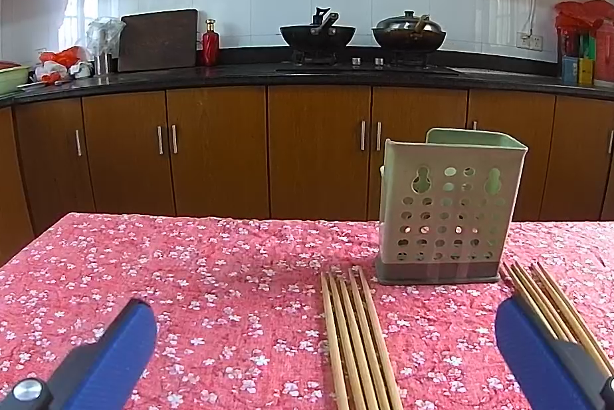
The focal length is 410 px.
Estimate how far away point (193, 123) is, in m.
1.447
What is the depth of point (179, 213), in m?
1.561
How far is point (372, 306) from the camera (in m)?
0.350
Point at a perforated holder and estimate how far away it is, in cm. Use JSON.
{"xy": [446, 208], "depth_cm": 36.6}
